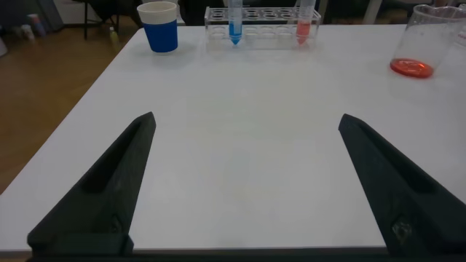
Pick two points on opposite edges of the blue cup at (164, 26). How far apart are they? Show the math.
Actual size ≈ 6.2 cm
Endpoints: (144, 27), (176, 26)
Size in the image = sqrt((176 - 144)^2 + (27 - 26)^2) = 32 px
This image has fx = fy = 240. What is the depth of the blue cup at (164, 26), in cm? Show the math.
Depth = focal length * actual size / size in the image = 240 * 6.2 / 32 = 46.5 cm
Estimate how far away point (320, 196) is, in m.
0.251
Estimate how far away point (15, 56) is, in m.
2.186
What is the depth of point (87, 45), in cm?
234.8
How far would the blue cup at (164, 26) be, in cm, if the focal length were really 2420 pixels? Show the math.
Depth = focal length * actual size / size in the image = 2420 * 6.2 / 32 = 468.9 cm
